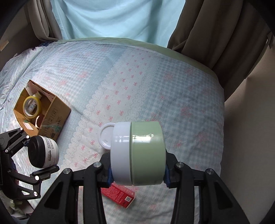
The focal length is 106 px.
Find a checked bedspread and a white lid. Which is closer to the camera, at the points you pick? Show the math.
Checked bedspread: pixel (154, 86), depth ≈ 36.1 cm
White lid: pixel (106, 136), depth ≈ 24.8 cm
Comparison: 24.8 < 36.1
Answer: white lid
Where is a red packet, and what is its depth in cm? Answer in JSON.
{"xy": [120, 195], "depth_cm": 20.2}
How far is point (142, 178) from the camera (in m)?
0.068
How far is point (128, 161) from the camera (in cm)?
6.6
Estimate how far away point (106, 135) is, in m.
0.249
